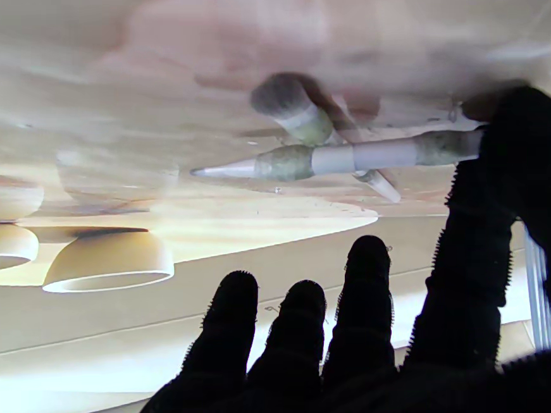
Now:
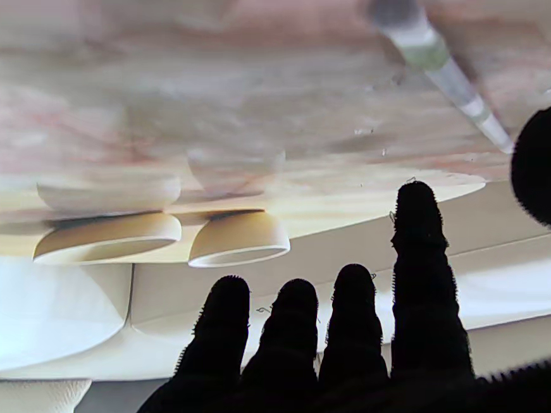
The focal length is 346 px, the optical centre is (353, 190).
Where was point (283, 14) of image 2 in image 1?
[155, 80]
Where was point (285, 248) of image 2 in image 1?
[168, 273]
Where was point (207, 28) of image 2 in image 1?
[63, 80]
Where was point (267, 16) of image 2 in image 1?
[136, 80]
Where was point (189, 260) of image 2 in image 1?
[44, 284]
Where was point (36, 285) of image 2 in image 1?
out of view
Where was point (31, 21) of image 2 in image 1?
out of view
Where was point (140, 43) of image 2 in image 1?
out of view
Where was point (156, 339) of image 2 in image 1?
out of view
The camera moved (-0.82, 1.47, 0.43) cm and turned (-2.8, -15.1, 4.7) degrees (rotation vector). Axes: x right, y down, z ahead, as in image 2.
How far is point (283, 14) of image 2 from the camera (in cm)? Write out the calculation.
In image 1: (155, 80)
Lens distortion: small
Corrected for the turn = (155, 80) rotated by (2.8, 15.1, -4.7) degrees = (252, 86)
Shift in y = 86 - 14 = 72 px
Pixels from centre = 86 - 190 = -104 px
Depth = (focal length × move down - pixels from centre × move ahead) / shift = (346 × 1.47 - (-104) × 0.43) / 72 = (508.62 - (-44.72)) / 72 = 553.34 / 72 = 7.7 cm
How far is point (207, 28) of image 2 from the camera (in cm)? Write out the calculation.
In image 1: (63, 80)
Lens distortion: small
Corrected for the turn = (63, 80) rotated by (2.8, 15.1, -4.7) degrees = (183, 98)
Shift in y = 98 - 28 = 70 px
Pixels from centre = 98 - 190 = -92 px
Depth = (focal length × move down - pixels from centre × move ahead) / shift = (346 × 1.47 - (-92) × 0.43) / 70 = (508.62 - (-39.56)) / 70 = 548.18 / 70 = 7.8 cm
